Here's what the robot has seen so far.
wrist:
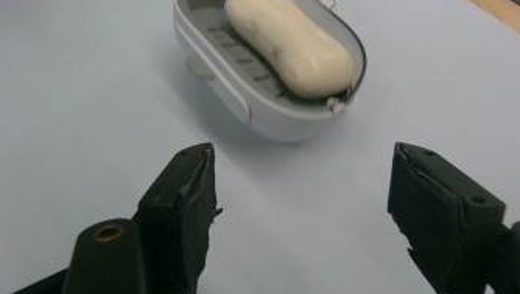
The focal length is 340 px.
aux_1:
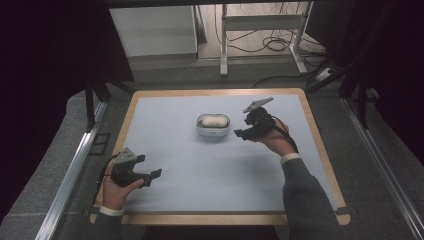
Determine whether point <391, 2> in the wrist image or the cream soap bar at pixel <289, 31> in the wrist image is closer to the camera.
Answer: It's the cream soap bar at pixel <289, 31> in the wrist image.
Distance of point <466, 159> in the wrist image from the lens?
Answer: Looks like 223 mm.
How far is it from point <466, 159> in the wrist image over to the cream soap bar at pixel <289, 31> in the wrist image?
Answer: They're about 147 mm apart.
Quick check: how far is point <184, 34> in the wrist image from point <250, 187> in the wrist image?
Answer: Straight line: 104 mm.
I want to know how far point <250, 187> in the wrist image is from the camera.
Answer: Depth: 215 mm.
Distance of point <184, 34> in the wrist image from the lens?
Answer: About 213 mm from the camera.
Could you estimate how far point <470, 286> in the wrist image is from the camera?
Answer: 69 mm or so.
